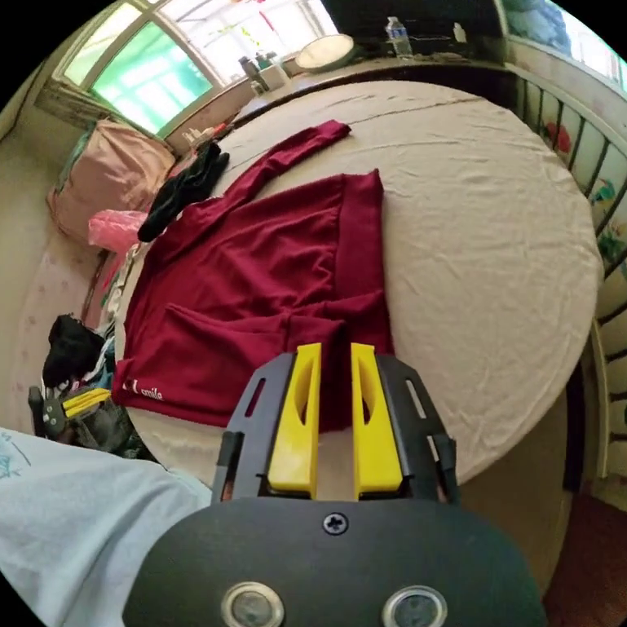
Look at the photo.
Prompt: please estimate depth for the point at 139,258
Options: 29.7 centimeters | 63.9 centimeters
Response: 63.9 centimeters

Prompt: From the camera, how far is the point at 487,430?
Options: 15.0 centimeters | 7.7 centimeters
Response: 15.0 centimeters

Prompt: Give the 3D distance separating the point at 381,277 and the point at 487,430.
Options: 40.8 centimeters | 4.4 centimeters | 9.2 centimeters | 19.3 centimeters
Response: 19.3 centimeters

